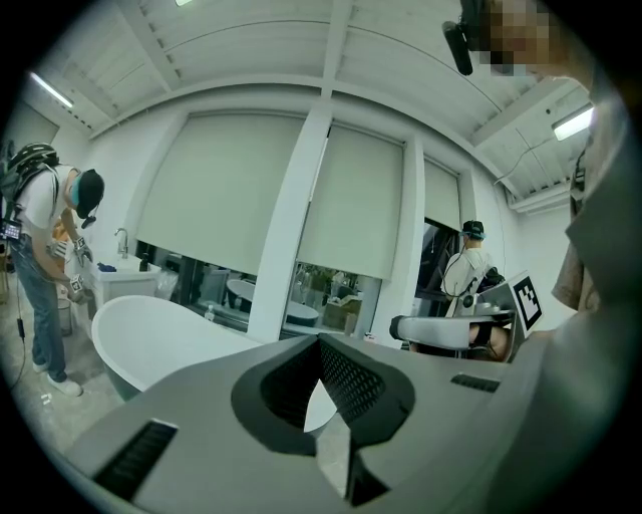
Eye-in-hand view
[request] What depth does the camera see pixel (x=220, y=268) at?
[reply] 49.7 in.
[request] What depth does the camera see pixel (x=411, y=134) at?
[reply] 44.9 in.
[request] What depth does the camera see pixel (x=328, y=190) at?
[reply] 46.3 in.
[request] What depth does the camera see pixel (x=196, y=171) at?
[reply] 42.0 in.
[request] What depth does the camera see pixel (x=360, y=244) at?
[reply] 46.2 in.
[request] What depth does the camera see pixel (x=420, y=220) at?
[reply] 40.9 in.
